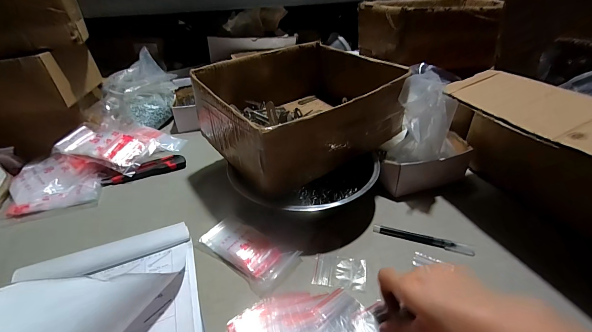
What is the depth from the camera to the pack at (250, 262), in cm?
41.7
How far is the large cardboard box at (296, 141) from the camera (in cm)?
52.3
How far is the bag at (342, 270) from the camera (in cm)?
39.0
